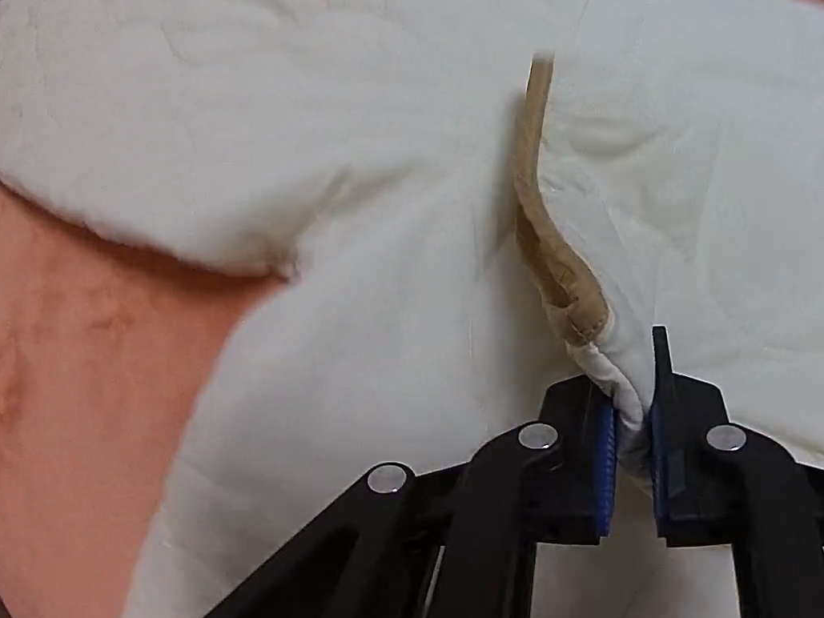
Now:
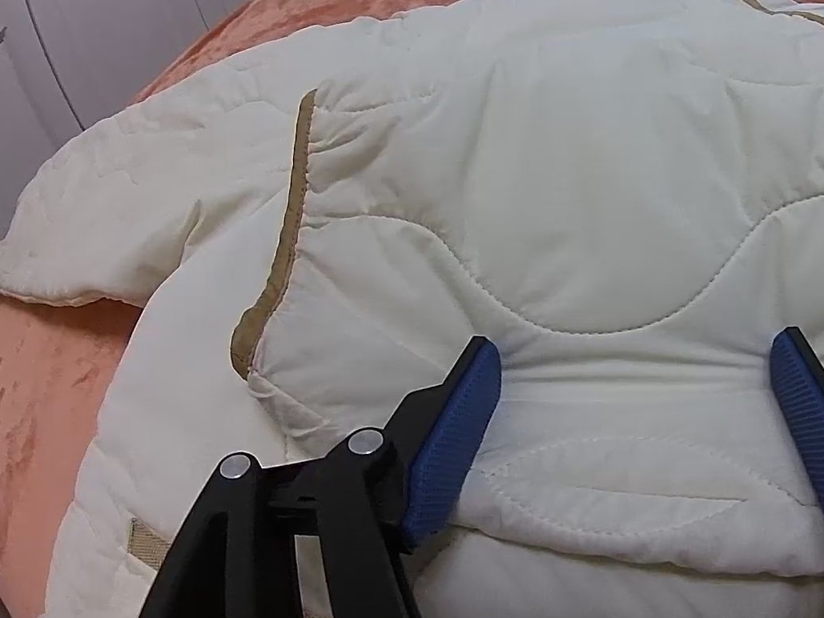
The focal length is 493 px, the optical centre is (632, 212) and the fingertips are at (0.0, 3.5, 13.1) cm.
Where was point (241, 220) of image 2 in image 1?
[411, 201]
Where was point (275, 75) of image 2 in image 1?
out of view
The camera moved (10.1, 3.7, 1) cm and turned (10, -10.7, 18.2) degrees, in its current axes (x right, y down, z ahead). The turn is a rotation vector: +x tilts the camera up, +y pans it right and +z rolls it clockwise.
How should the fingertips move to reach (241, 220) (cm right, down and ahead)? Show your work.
Same point in image 1: (411, 201)
Lens distortion: too large to triangulate
Depth by eye ≈ 12.6 cm
Right of the camera ≈ -13.0 cm
Down from the camera ≈ 0.3 cm
From the fingertips = (right, down, depth) - fingertips = (-13.0, 0.3, 12.6) - (0.0, 3.5, 13.1) = (-13.0, -3.2, -0.5) cm
Between the fingers? no
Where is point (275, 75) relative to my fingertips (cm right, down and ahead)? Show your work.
Same point in image 1: out of view, so can't triangulate
Depth by eye ≈ 19.8 cm
Right of the camera ≈ -18.4 cm
Down from the camera ≈ -7.1 cm
From the fingertips = (right, down, depth) - fingertips = (-18.4, -7.1, 19.8) - (0.0, 3.5, 13.1) = (-18.4, -10.6, 6.7) cm
Between the fingers? no
